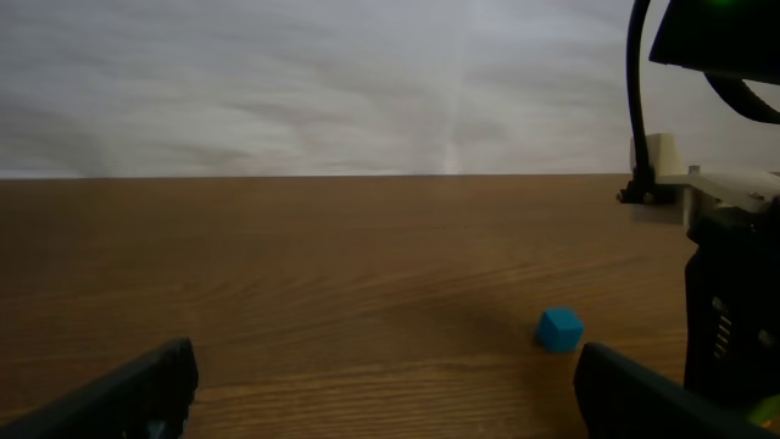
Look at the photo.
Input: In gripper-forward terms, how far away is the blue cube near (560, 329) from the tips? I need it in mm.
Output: 196
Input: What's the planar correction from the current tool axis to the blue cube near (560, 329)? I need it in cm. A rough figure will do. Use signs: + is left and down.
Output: [-14, 16]
